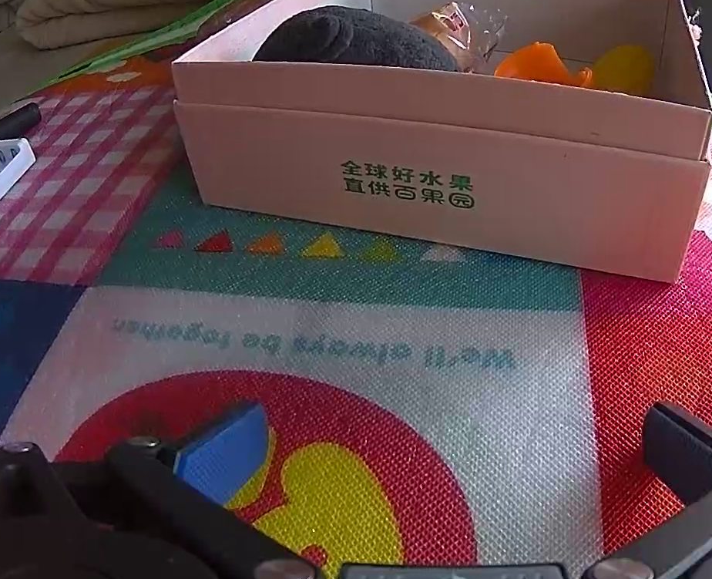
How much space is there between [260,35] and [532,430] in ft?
0.690

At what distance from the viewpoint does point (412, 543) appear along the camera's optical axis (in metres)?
0.133

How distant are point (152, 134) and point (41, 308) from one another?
138 mm

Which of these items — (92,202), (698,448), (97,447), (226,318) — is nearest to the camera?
(698,448)

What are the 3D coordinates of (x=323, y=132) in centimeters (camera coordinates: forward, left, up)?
(19.6, 1.2, 5.4)

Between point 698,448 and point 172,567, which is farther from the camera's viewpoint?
point 698,448

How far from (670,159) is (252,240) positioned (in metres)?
0.157

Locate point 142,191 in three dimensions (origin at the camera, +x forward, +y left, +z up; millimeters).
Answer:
(271, 108, 47)

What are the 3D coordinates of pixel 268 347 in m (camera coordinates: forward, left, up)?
(0.187, 0.029, -0.019)

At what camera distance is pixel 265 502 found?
14.6 cm

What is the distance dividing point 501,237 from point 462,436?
0.077m

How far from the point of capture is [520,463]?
143 mm

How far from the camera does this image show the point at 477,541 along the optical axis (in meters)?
0.130

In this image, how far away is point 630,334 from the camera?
0.549ft

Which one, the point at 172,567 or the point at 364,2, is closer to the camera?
the point at 172,567

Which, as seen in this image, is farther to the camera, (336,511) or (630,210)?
(630,210)

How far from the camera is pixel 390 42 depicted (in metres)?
0.202

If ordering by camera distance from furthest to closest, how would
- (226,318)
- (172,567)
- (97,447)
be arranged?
(226,318) → (97,447) → (172,567)

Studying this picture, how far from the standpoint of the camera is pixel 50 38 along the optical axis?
746mm

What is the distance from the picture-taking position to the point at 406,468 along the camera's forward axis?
0.148 meters

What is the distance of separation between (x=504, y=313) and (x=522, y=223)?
3.2cm

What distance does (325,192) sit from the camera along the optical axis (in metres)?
0.216
